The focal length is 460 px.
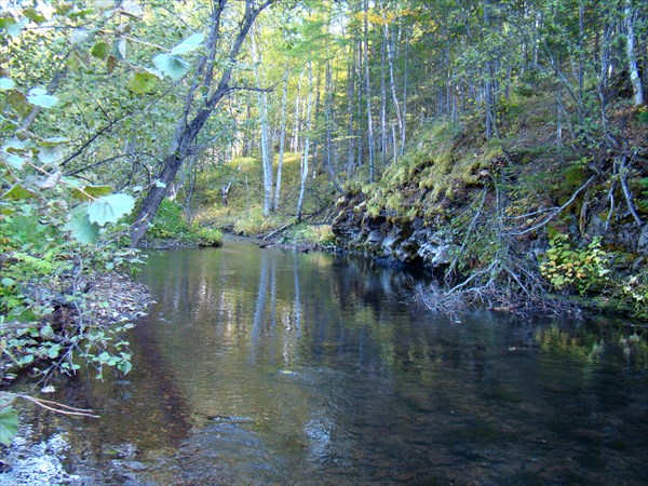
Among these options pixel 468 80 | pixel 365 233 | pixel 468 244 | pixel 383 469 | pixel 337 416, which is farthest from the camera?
pixel 365 233

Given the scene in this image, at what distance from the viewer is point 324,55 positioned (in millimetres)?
33062

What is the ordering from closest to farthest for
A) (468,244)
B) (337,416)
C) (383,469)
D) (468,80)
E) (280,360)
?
(383,469) → (337,416) → (280,360) → (468,244) → (468,80)

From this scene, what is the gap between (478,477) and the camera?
4285 mm

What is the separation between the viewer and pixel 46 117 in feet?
18.8

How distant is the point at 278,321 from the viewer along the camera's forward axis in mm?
9852

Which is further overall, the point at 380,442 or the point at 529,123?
the point at 529,123

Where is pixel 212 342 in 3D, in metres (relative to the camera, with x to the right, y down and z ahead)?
(-1.96, 1.75, 8.07)

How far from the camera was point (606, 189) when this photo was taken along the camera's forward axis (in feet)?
34.4

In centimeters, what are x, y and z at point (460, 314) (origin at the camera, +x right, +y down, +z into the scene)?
(316, 166, 1063)

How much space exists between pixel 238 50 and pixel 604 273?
8934mm

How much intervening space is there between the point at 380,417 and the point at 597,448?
2.28m

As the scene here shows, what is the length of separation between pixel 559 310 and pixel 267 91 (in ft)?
26.5

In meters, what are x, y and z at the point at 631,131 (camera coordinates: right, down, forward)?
(7.15, -2.60, 10.71)

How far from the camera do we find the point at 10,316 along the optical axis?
15.7 ft

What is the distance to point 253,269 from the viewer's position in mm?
17062

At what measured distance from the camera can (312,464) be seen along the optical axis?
4.48m

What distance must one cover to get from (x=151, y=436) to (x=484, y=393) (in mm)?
4187

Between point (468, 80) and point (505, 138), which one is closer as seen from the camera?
point (505, 138)

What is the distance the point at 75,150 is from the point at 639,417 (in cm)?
787

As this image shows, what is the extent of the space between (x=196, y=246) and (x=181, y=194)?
20.0 meters

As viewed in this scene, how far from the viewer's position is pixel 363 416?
5.50m

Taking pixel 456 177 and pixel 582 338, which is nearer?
pixel 582 338
